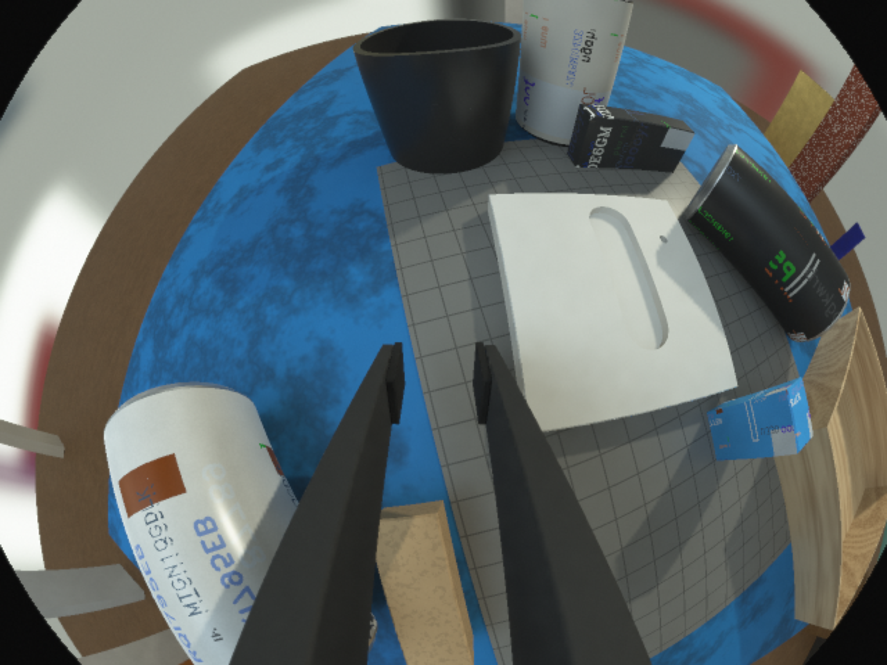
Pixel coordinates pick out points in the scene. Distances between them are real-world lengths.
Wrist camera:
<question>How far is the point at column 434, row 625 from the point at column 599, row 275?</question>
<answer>0.159 m.</answer>
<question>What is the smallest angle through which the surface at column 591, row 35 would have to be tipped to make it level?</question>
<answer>90°.</answer>
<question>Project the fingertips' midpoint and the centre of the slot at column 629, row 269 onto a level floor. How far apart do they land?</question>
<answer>0.103 m.</answer>
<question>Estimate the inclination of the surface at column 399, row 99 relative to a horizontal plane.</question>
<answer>86°.</answer>
